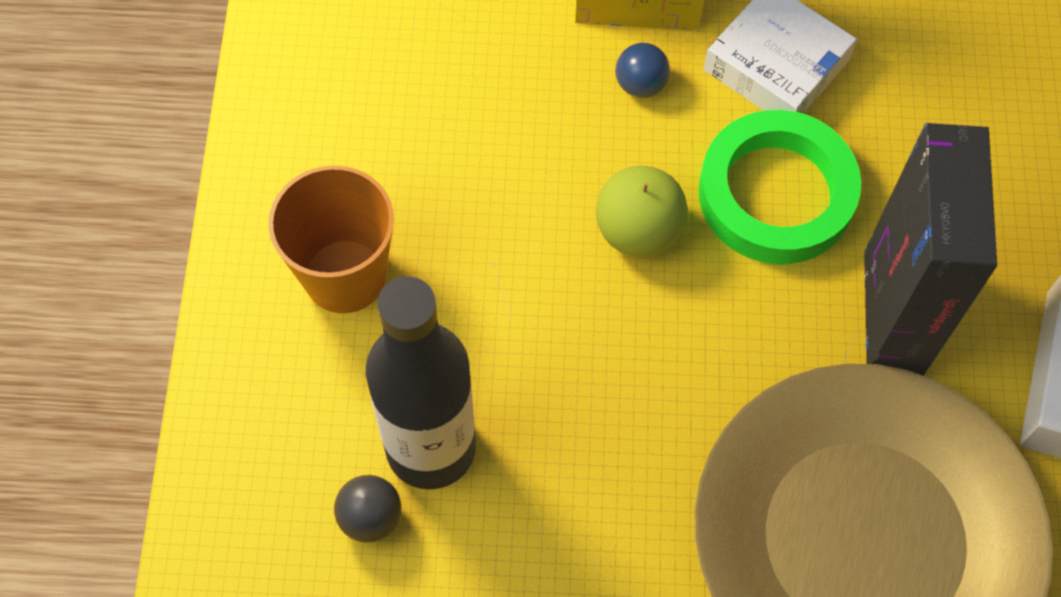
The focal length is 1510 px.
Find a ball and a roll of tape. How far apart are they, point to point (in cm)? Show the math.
Ball: at (642, 70), depth ≈ 107.1 cm
Roll of tape: at (801, 142), depth ≈ 107.2 cm
Difference across the image ≈ 12.4 cm
Depth difference = 107.2 − 107.1 = 0.1 cm
Distance = √(difference across the image² + depth difference²) = √(12.4² + 0.1²) = 12.4 cm
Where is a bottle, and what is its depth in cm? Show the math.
Position in the image: (420, 389)
Edge pixels: (369, 394), (469, 371)
Size in pixels = √((469 − 369)² + (394 − 371)²) = 103 px
True size ≈ 5.8 cm
Distance = focal length × true size / size in pixels = 1510 × 5.8 / 103 = 85.0 cm
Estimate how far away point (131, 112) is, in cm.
191.9
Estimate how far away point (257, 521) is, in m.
0.972
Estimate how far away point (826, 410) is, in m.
0.992
